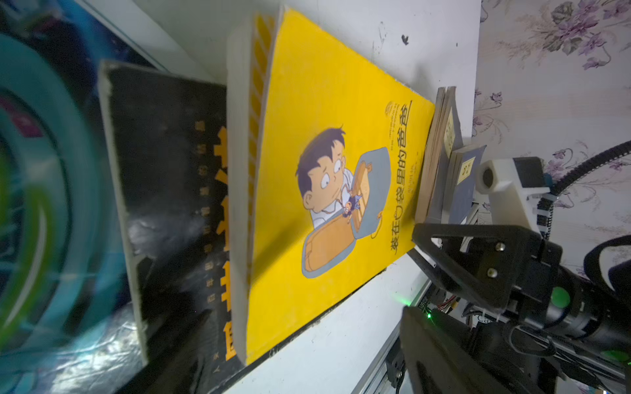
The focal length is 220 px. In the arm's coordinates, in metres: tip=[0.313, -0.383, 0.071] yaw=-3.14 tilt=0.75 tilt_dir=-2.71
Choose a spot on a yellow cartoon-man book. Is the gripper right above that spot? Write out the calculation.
Yellow cartoon-man book: pixel (329, 127)
Where the gripper would land: (283, 299)
Error right in the picture ≈ 0.026 m
Error up in the picture ≈ 0.077 m
Picture right, in the arm's axes = (cos(yaw), sin(yaw)) = (cos(-3.14), sin(-3.14)) = (-1.000, -0.002)
Picture up, in the arm's axes = (-sin(yaw), cos(yaw)) = (0.002, -1.000)
Move = error right × picture right + error up × picture up = 0.026 × (-1.000, -0.002) + 0.077 × (0.002, -1.000) = (-0.026, -0.077) m
Target = tip + move = (0.313, -0.383) + (-0.026, -0.077) = (0.287, -0.460) m
Length of the move = √((-0.026)² + (-0.077)²) = 0.081 m
Lined up (within 0.02 m)? 0.081 ≥ 0.02, so no
